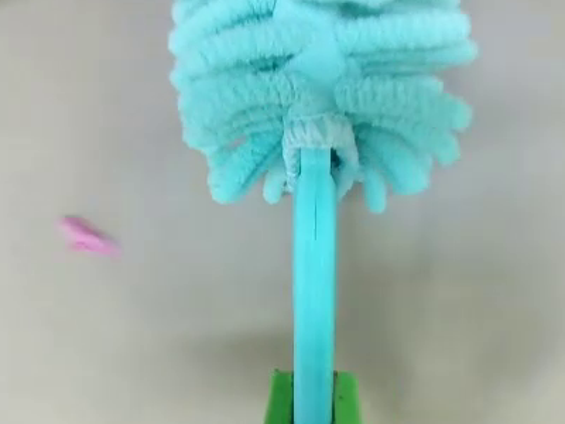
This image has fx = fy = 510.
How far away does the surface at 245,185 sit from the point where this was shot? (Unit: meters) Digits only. 0.132
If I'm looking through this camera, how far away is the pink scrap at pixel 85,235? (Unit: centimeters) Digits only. 20.8
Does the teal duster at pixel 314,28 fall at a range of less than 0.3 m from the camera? Yes.
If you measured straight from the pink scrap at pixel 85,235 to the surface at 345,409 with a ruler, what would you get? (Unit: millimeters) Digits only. 140
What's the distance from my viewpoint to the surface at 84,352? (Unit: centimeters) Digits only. 21.7
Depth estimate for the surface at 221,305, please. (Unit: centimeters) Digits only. 19.8
